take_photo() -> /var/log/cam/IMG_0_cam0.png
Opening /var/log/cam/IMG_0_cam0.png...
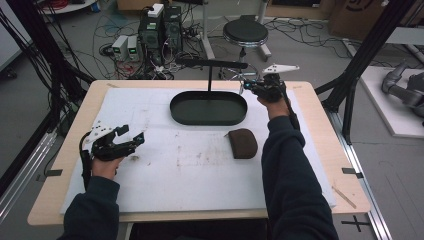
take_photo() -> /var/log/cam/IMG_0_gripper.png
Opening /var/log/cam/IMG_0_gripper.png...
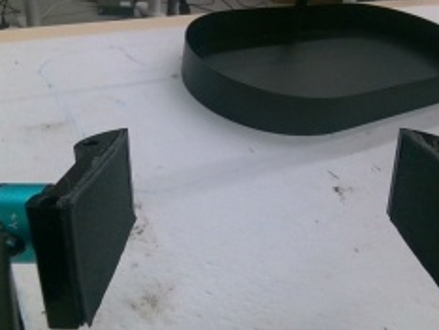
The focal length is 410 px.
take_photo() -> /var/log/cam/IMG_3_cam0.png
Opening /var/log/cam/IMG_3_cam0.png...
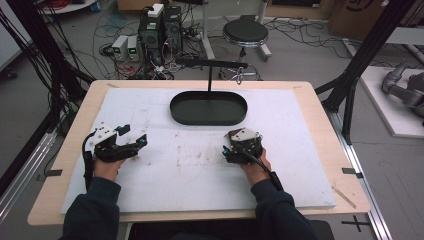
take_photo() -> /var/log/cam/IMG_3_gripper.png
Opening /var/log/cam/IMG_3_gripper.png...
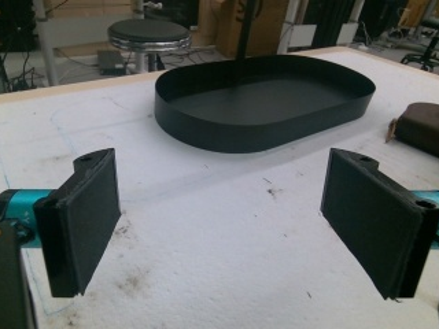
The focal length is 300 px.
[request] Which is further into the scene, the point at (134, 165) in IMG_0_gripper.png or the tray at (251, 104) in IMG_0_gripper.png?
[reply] The tray at (251, 104) in IMG_0_gripper.png sits farther back.
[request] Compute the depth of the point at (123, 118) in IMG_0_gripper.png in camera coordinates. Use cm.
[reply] Its depth is about 26.4 centimetres.
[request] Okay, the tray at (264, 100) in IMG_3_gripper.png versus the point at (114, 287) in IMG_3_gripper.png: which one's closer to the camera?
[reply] The point at (114, 287) in IMG_3_gripper.png is closer to the camera.
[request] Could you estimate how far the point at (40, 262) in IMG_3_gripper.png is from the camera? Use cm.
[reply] It's about 15.5 centimetres away.
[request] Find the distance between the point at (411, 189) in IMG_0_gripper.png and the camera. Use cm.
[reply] Close to 10.3 centimetres.
